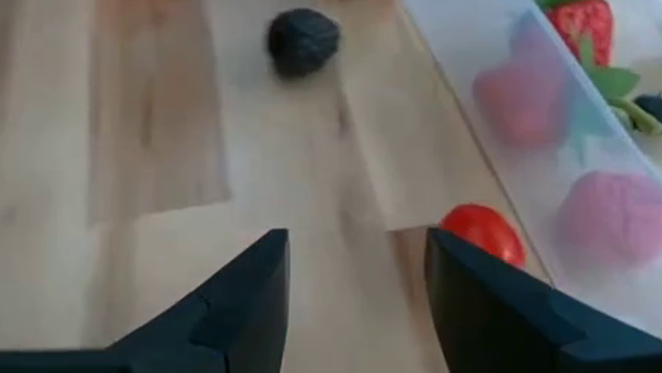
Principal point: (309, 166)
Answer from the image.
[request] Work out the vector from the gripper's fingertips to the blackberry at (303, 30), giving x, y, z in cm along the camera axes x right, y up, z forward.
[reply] (-1.5, 6.4, 5.5)
